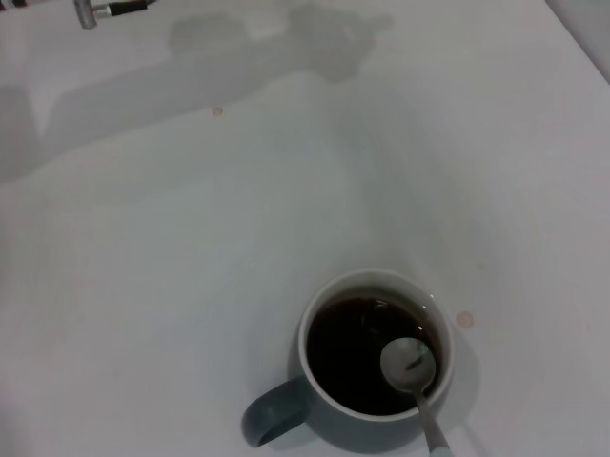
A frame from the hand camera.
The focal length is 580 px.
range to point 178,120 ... 459 mm.
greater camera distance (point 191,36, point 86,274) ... Point 191,36.
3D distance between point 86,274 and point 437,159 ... 269 mm.
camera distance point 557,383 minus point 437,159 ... -77 mm.
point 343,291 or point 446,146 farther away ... Point 446,146.
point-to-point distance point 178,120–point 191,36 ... 89 mm.
